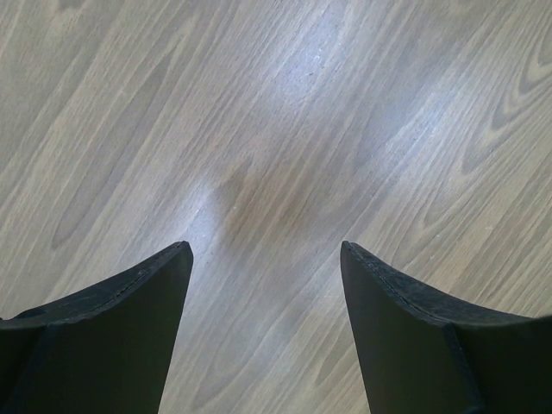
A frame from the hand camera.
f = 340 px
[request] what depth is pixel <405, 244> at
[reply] The camera is 240 mm from pixel <405, 244>.
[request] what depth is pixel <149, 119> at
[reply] The camera is 223 mm from pixel <149, 119>.
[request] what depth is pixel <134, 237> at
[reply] The camera is 234 mm from pixel <134, 237>.
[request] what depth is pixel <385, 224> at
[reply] The camera is 237 mm from pixel <385, 224>.
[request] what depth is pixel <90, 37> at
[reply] The camera is 214 mm from pixel <90, 37>.
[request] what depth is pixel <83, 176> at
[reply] The camera is 227 mm from pixel <83, 176>.
